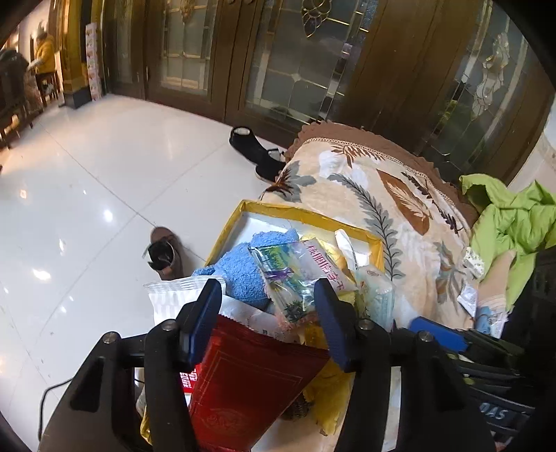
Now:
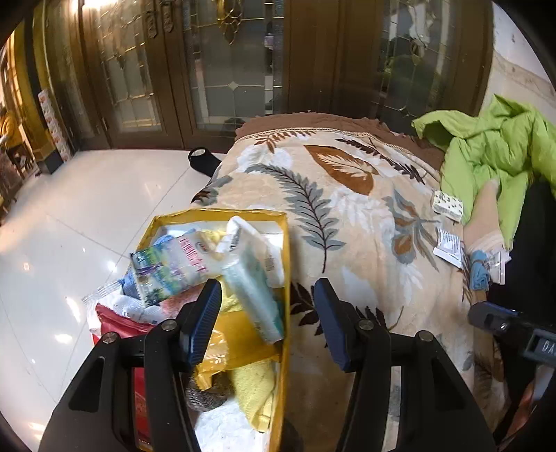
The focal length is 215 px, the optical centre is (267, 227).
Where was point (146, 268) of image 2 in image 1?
[274, 272]
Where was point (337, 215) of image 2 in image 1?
[401, 247]
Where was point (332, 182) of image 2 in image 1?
[399, 215]
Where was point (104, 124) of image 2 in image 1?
[146, 74]
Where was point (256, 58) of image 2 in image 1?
[328, 60]
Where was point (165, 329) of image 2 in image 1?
on the gripper
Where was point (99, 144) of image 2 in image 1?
[134, 91]
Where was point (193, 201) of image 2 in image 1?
[271, 191]
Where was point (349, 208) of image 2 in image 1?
[409, 243]
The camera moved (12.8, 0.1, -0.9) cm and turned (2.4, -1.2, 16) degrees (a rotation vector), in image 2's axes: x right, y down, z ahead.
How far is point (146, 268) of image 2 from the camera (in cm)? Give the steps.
Same point in image 1: (274, 272)
Lens distortion: too large to triangulate
Depth ~ 16.9 cm
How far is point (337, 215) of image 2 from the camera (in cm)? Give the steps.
Same point in image 1: (401, 247)
Lens distortion: too large to triangulate
Depth ~ 31.3 cm
